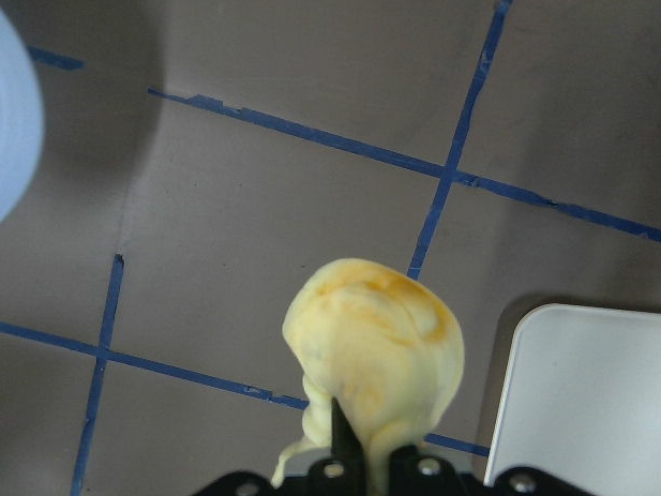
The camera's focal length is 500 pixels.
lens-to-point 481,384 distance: 45.1 cm
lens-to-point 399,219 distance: 41.6 cm
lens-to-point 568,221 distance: 41.4 cm
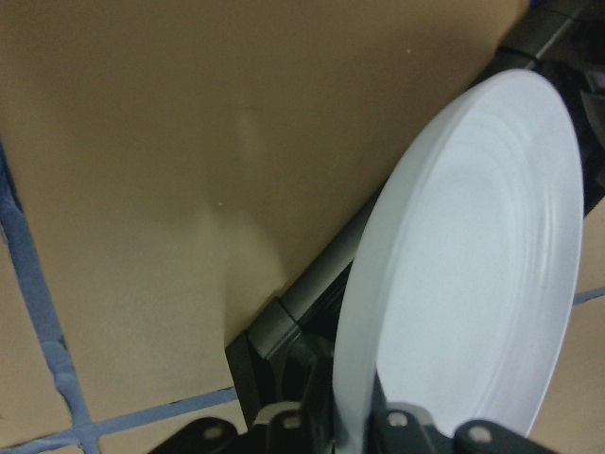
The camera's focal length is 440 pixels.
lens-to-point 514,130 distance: 17.9 cm
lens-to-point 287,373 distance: 21.3 cm
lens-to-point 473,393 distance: 22.9 cm
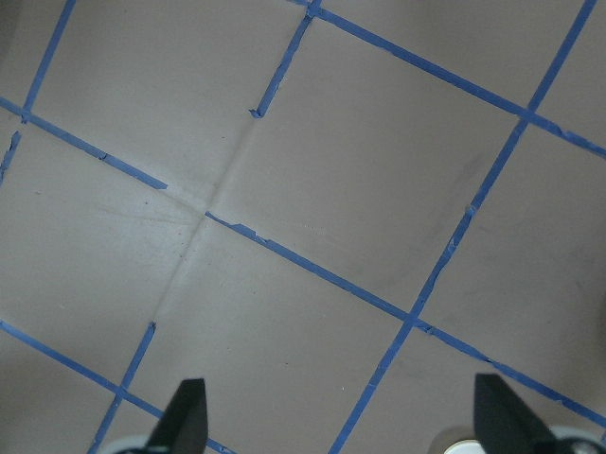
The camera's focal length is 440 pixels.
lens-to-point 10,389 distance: 52.7 cm
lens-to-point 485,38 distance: 43.5 cm
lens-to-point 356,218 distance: 46.4 cm
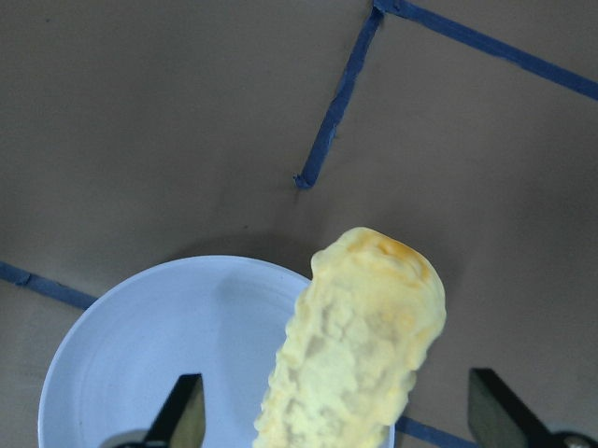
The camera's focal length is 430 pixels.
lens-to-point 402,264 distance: 19.3 cm
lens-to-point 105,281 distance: 26.9 cm
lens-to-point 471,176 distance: 26.9 cm
